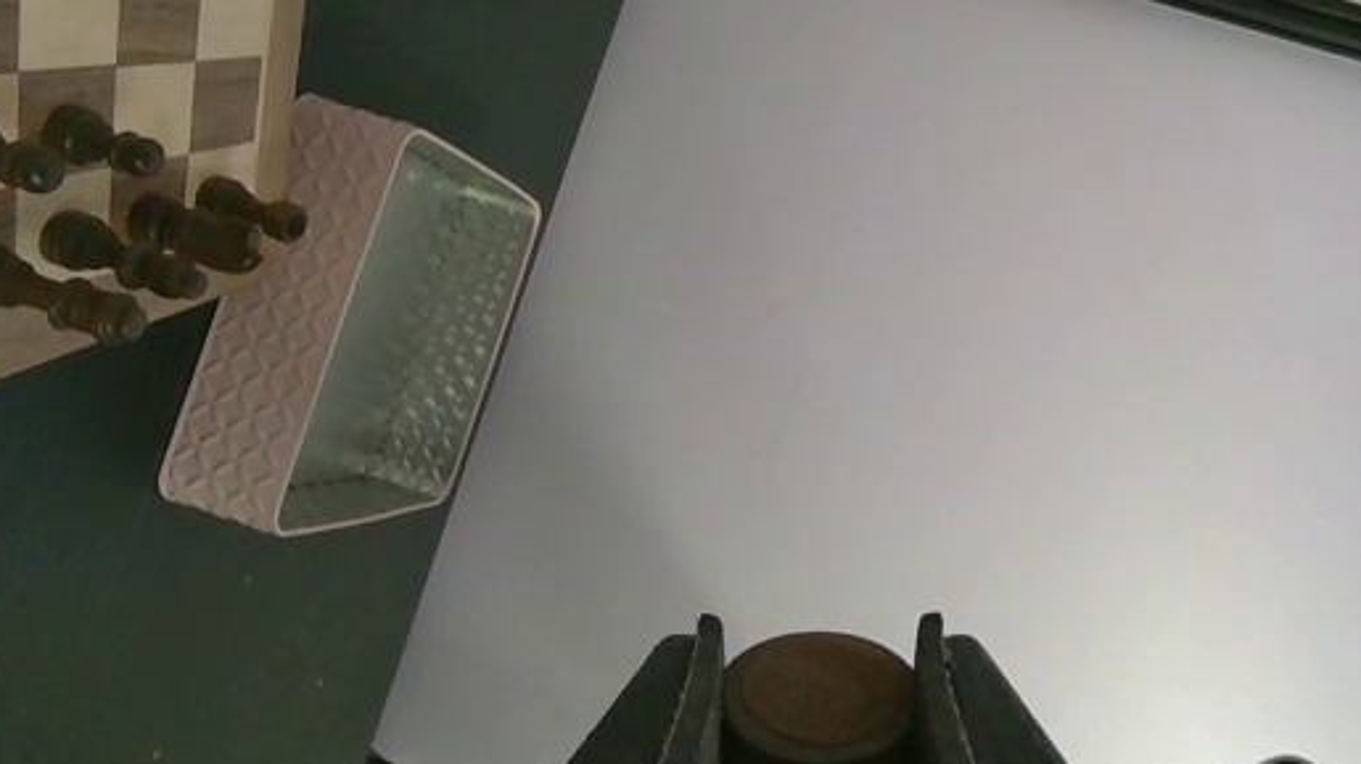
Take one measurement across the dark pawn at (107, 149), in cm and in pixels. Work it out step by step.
True size ≈ 3.0 cm
Endpoints: (46, 119), (155, 173)
Size in the image = √((155 - 46)² + (173 - 119)²) = 122 px
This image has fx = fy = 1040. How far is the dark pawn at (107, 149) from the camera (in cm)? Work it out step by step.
Distance = focal length · true size / size in the image = 1040 · 3.0 / 122 = 25.6 cm
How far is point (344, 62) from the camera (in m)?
0.44
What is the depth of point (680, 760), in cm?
6.6
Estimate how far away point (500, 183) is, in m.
0.51
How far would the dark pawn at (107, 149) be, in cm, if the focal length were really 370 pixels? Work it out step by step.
Distance = focal length · true size / size in the image = 370 · 3.0 / 122 = 9.1 cm
